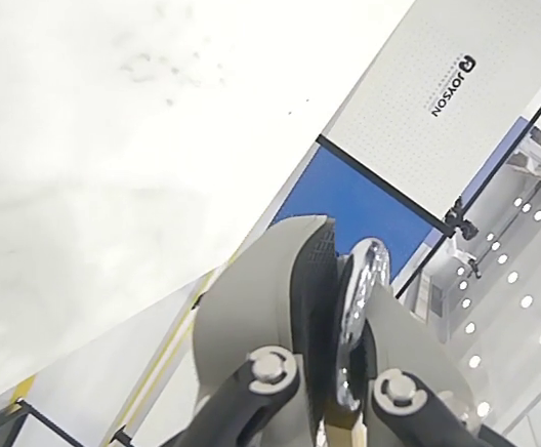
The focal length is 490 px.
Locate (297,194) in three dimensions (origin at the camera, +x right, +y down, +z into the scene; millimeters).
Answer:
(195, -204, 3507)

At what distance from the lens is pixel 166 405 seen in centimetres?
534.2

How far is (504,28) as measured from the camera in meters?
2.860

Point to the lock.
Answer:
(351,359)

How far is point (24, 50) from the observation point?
19.0 cm

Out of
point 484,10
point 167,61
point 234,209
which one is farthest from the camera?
point 484,10

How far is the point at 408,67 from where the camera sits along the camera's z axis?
3.120 meters

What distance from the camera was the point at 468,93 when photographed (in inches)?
117.23

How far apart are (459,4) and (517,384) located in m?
6.931

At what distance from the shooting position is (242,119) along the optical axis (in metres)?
0.409

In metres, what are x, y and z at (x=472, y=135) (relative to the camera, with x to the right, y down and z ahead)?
(1.275, -0.563, 3.007)

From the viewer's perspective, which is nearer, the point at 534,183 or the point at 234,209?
the point at 234,209

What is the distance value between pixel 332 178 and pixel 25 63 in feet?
10.798

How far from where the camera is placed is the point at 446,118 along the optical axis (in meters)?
3.058

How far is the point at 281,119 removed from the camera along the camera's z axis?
1.643ft

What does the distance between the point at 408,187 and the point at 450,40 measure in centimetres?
94.2

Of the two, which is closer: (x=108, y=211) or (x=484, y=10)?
(x=108, y=211)

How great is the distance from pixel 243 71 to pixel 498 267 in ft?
32.154
